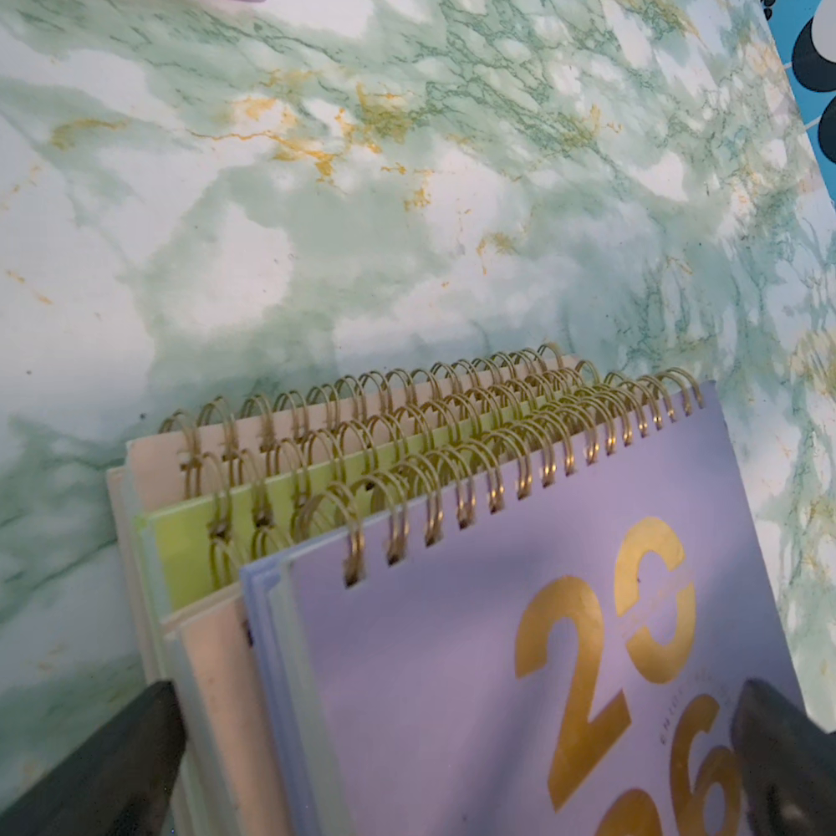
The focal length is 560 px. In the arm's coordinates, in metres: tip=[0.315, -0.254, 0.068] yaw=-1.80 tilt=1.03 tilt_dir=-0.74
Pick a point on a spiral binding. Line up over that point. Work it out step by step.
Spiral binding: at (630, 404)
Where the gripper would land: (443, 709)
Offset right in the picture ≈ 0.066 m
Offset up in the picture ≈ 0.067 m
Picture right, in the arm's axes = (cos(yaw), sin(yaw)) = (cos(-1.80), sin(-1.80)) = (-0.227, -0.974)
Picture up, in the arm's axes = (-sin(yaw), cos(yaw)) = (0.974, -0.227)
Move = offset right · picture right + offset up · picture up = 0.066 · (-0.227, -0.974) + 0.067 · (0.974, -0.227) = (0.050, -0.079) m
Goal = tip + move = (0.315, -0.254) + (0.050, -0.079) = (0.365, -0.333) m
Length of the move = √(0.050² + (-0.079)²) = 0.093 m
Lined up to begin with (within 0.02 m)? 0.093 ≥ 0.02, so no
